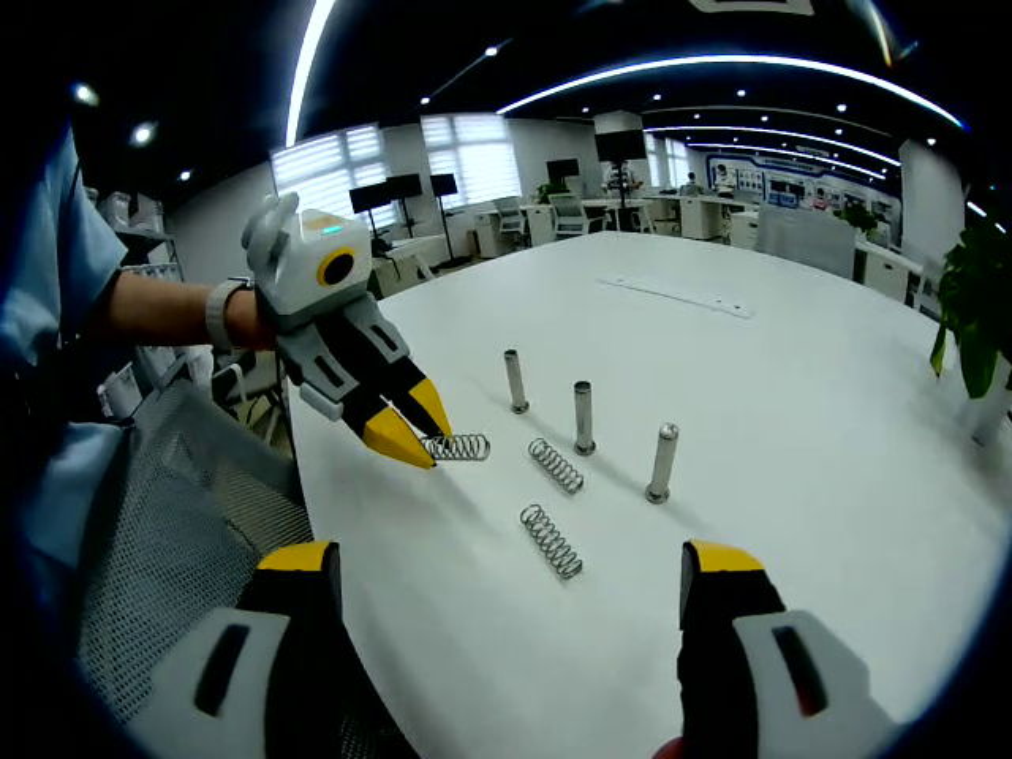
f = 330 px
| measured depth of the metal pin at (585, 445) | 9.9 inches |
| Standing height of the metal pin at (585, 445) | 2.4 inches |
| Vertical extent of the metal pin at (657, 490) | 2.4 inches |
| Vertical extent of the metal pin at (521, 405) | 2.3 inches |
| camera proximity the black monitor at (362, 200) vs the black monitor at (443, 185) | The black monitor at (362, 200) |
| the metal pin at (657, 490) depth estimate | 7.9 inches |
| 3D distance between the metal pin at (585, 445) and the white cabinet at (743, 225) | 103.9 inches |
